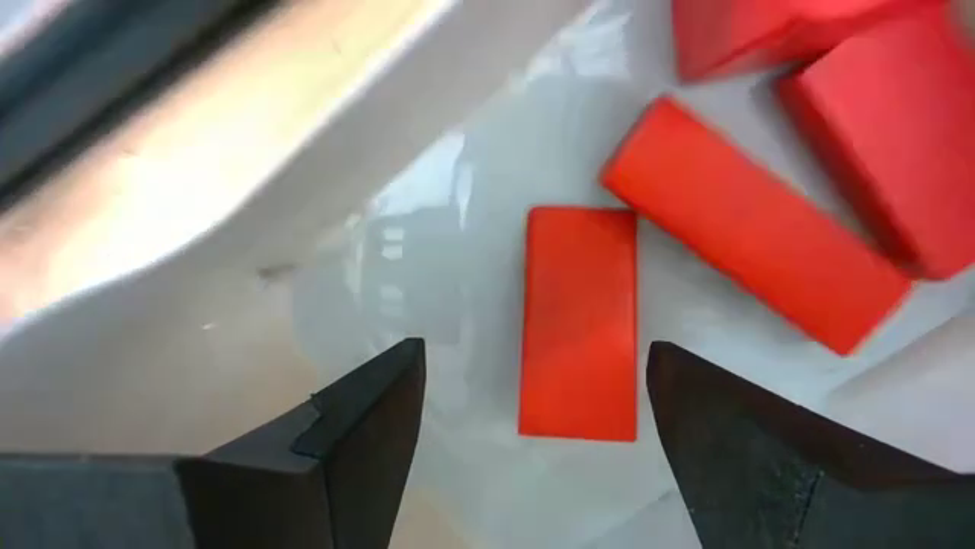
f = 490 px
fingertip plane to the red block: 3 centimetres
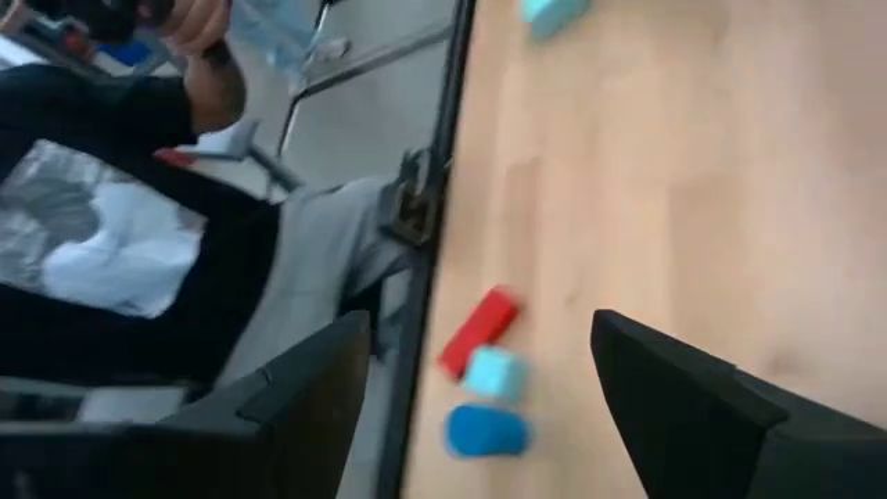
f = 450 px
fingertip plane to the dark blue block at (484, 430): 11 centimetres
